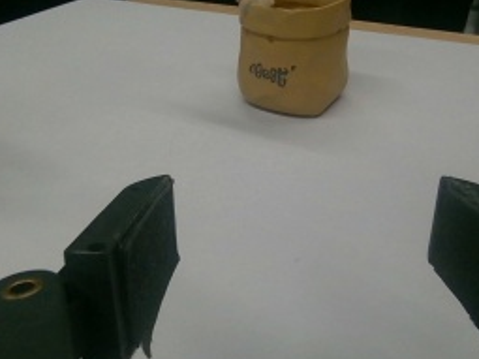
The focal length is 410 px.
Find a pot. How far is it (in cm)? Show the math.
Position in the image: (293, 47)
Edges: (241, 49), (346, 49)
Size in the image = 346 - 241 = 105 px
Real size ~ 7.4 cm
Depth = focal length * real size / size in the image = 410 * 7.4 / 105 = 28.9 cm
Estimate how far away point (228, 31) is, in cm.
47.5
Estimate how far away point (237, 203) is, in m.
0.231
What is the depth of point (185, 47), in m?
0.438
